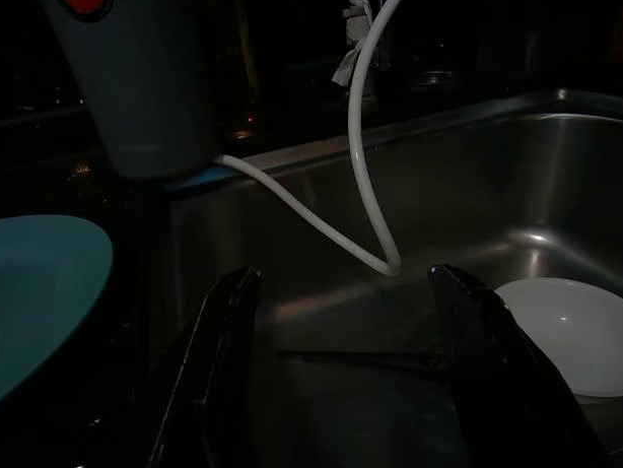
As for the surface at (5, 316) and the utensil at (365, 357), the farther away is the utensil at (365, 357).
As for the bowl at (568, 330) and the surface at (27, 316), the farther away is the bowl at (568, 330).
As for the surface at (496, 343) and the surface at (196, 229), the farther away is the surface at (196, 229).
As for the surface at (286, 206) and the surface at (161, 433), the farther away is the surface at (286, 206).
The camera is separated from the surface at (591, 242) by 0.51 m.
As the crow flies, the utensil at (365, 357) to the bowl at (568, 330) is 0.22 m.
